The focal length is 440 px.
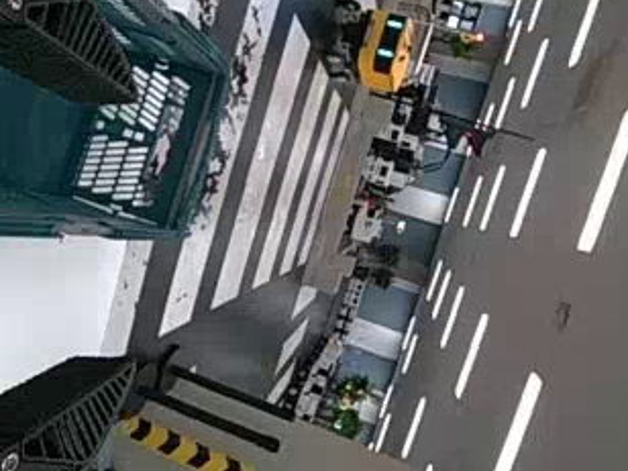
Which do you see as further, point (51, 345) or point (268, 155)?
point (268, 155)

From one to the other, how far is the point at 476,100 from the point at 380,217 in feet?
24.312

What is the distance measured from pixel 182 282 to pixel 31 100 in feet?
7.816

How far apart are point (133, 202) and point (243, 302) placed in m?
3.735

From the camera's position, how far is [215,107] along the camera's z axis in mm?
497

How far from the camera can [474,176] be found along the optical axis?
37.992 ft

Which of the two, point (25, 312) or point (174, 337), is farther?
point (174, 337)

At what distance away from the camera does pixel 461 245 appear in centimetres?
1016.9

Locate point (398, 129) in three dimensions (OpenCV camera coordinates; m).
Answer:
(1.744, -2.192, 9.153)

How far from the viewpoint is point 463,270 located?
909.5 cm

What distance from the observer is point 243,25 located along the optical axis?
7.913ft

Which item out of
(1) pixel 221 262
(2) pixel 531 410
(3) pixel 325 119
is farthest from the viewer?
(3) pixel 325 119

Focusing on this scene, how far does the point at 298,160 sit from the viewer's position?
4.364 meters

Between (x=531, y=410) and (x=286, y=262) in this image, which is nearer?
(x=531, y=410)

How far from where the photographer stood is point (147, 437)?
2486 mm

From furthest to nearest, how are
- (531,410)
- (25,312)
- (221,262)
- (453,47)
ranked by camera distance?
(453,47)
(531,410)
(221,262)
(25,312)

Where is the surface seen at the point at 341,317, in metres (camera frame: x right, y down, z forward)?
(0.961, 2.867, 15.611)

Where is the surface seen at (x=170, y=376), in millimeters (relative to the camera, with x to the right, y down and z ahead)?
(-958, 940, 2925)

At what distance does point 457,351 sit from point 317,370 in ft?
13.658

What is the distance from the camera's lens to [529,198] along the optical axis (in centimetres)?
607.2

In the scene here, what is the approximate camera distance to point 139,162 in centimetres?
50.1

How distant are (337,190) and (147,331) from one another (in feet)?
16.187

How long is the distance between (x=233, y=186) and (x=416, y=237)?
1323.6 centimetres
